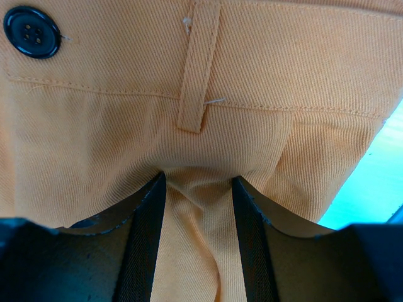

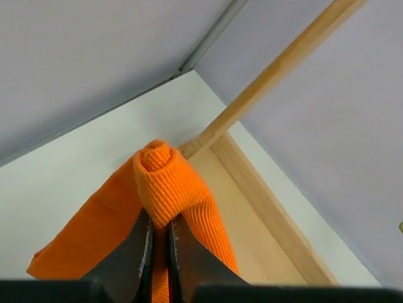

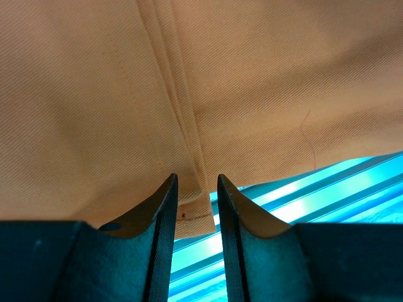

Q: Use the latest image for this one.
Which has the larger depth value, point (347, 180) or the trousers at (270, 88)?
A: Of point (347, 180) and the trousers at (270, 88), the one farther from the camera is point (347, 180).
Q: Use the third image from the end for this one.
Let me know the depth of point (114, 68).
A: Along the camera's viewing axis, point (114, 68) is 12.4 centimeters out.
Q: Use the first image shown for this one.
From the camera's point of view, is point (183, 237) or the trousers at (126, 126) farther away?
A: Between the trousers at (126, 126) and point (183, 237), the one lying at greater depth is point (183, 237).
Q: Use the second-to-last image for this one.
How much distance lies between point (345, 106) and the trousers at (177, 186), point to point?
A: Measured in 3D, the distance from point (345, 106) to the trousers at (177, 186) is 69.2 centimeters.
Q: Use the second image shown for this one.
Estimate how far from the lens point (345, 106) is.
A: In camera coordinates, point (345, 106) has a depth of 75.1 centimeters.
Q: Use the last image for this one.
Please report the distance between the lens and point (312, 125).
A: From the lens, point (312, 125) is about 18.0 centimeters away.
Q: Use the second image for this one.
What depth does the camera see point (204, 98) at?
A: The z-distance from the camera to point (204, 98) is 84.4 centimeters.
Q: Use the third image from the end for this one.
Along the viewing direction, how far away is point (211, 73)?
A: The depth at point (211, 73) is 12.1 centimeters.
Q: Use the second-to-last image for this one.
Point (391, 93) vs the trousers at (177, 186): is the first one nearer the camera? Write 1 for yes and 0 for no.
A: 0
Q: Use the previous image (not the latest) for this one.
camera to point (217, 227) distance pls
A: The z-distance from the camera to point (217, 227) is 13.9 centimeters.
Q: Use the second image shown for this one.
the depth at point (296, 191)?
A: Point (296, 191) is at a depth of 85.2 centimeters.
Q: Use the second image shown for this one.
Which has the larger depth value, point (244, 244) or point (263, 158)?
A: Of point (244, 244) and point (263, 158), the one with the larger depth is point (263, 158).
